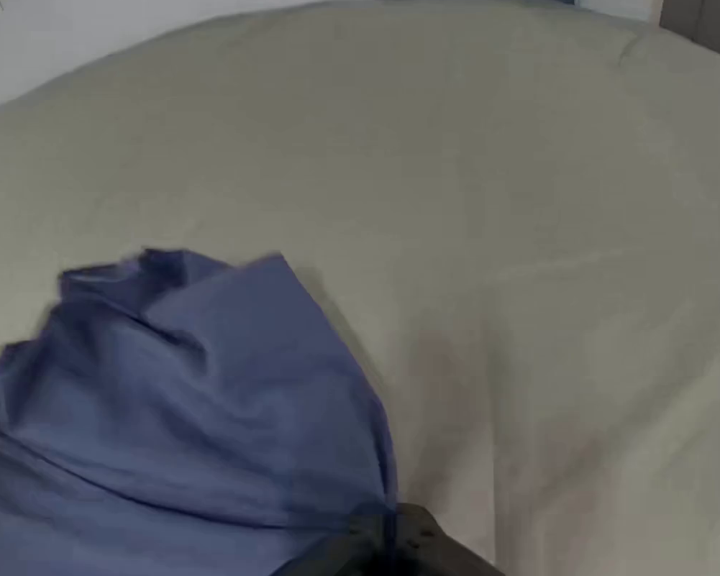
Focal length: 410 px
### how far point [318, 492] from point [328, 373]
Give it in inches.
1.9 inches

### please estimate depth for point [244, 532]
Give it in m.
0.133 meters

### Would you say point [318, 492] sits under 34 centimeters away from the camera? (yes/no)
yes

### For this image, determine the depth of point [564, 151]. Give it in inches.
10.3 inches

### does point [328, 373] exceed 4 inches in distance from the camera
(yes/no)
yes

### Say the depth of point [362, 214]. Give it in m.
0.233 meters

